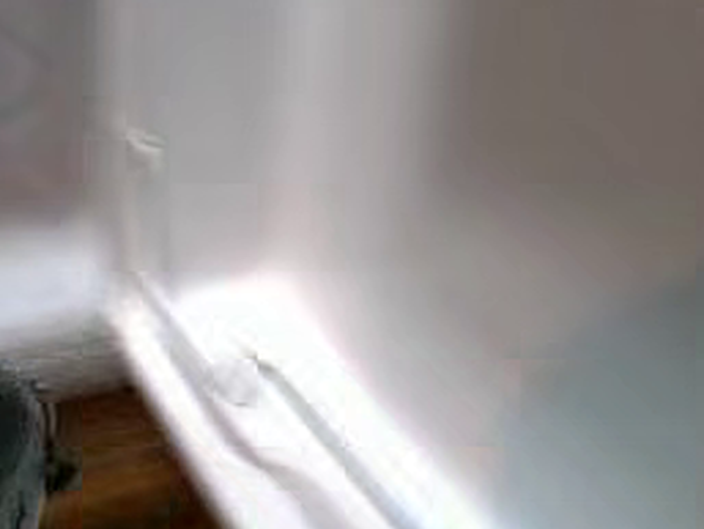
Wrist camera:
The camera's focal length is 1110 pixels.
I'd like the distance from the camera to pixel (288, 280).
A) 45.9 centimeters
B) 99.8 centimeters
A) 45.9 centimeters
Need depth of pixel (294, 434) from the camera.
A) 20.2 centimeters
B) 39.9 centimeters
B) 39.9 centimeters
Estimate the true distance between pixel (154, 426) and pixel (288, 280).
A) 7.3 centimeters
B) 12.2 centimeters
B) 12.2 centimeters
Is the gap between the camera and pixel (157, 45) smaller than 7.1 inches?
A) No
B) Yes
A) No
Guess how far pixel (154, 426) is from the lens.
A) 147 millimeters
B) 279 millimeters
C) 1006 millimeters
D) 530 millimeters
D) 530 millimeters
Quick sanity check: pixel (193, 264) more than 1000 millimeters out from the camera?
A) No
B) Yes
A) No
